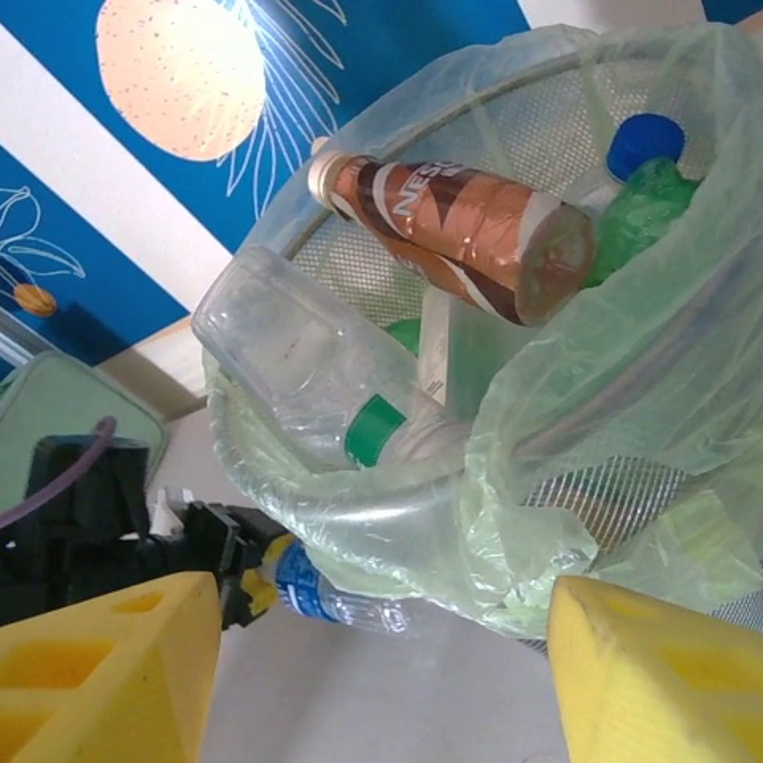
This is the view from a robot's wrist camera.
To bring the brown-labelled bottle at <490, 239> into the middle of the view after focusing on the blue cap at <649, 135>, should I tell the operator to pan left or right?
left
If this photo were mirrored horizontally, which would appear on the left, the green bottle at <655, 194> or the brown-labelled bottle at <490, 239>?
the green bottle
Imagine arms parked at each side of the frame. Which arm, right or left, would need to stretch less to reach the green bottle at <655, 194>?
right
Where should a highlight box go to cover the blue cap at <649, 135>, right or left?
right
